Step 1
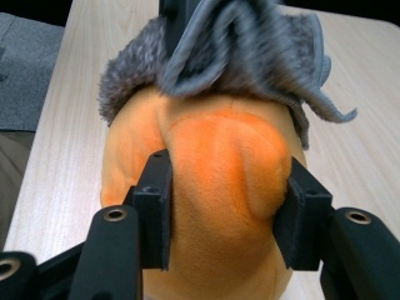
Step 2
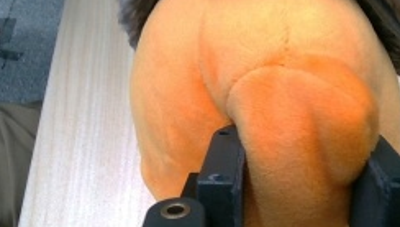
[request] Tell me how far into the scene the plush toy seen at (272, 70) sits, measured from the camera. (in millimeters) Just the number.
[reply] 79
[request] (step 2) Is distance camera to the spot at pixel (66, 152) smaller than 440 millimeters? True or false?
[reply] True
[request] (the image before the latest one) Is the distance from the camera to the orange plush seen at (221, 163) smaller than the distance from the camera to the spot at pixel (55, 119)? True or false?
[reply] True
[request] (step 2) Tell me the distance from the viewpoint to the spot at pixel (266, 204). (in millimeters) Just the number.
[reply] 82
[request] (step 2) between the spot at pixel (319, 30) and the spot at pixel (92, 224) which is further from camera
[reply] spot at pixel (92, 224)
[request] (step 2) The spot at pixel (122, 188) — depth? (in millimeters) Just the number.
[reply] 197
